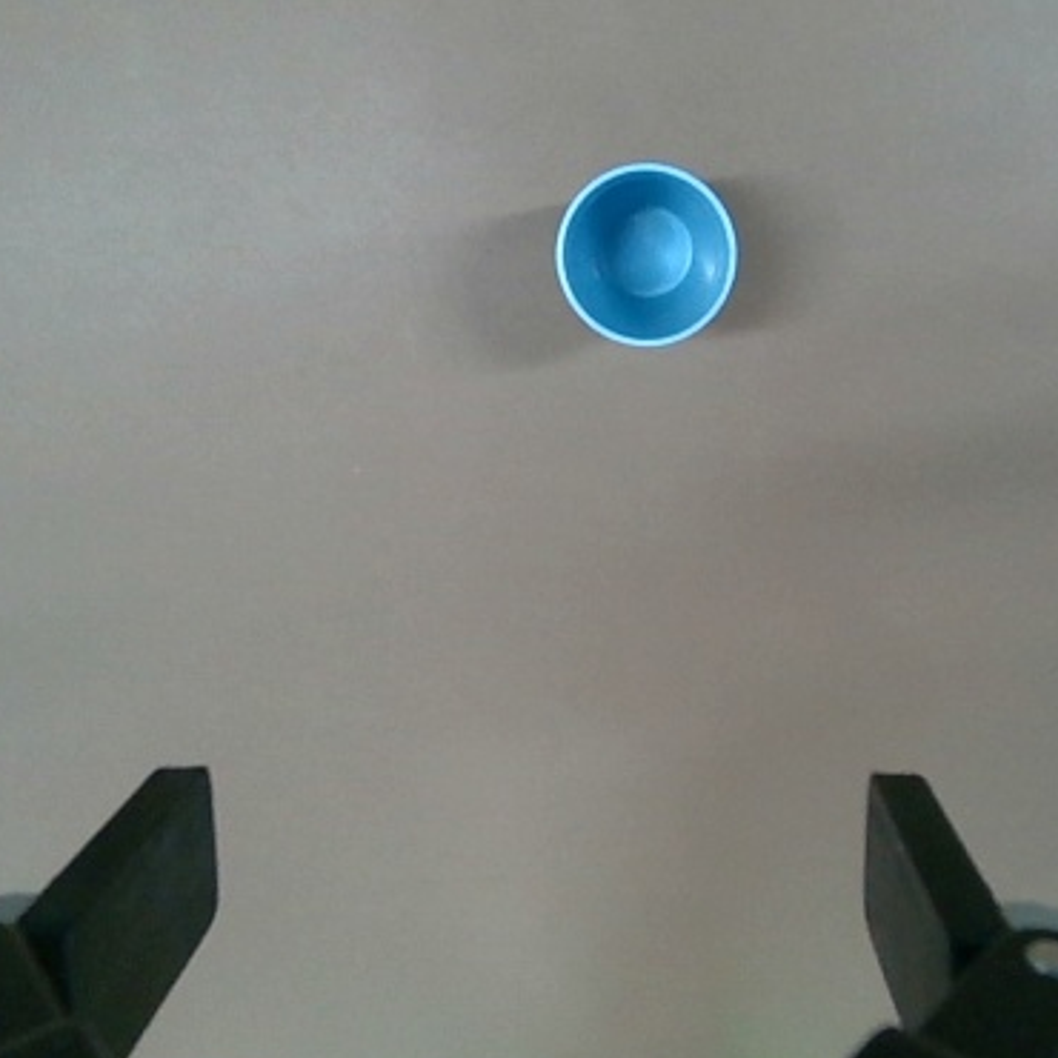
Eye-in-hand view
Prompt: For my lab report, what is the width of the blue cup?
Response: 3.4 inches.

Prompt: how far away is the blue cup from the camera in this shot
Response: 22.2 inches.

